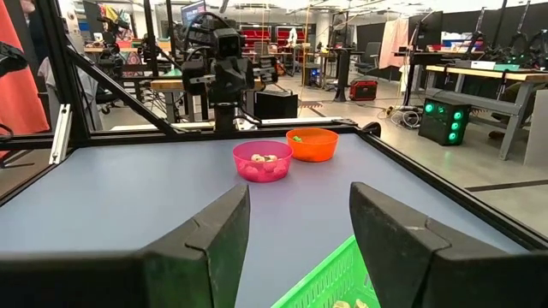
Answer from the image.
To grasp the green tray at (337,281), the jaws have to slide right.
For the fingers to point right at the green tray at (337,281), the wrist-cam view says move down.
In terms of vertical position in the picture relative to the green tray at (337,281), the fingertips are further up.
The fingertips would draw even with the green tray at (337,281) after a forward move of 11 centimetres.
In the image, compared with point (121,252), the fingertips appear higher.
